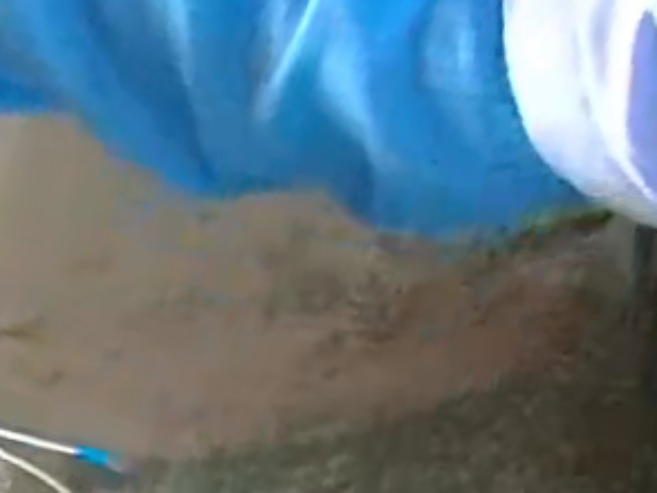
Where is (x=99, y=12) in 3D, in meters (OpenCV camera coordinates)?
(-0.060, -0.061, 0.340)

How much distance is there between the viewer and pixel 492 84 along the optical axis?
0.30 metres

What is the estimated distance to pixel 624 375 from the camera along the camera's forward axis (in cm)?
133.4

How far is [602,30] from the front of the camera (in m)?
0.29

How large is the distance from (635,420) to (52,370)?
74.0 cm

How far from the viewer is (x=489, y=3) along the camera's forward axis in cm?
30.0

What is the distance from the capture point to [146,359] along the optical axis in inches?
66.37

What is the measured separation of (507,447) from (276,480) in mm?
251

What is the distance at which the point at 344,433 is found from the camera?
56.75 inches

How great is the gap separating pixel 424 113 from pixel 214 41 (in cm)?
5.9

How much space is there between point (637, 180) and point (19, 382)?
57.51 inches

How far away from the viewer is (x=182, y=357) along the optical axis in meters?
1.70

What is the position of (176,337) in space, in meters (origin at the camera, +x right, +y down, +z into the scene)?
(-0.194, 0.115, 1.675)

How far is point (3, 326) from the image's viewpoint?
5.292 feet

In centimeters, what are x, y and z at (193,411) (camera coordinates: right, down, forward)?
(-17.9, 21.9, 175.0)

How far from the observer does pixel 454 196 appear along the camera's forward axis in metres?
0.33

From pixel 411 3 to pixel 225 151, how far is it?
0.07 meters
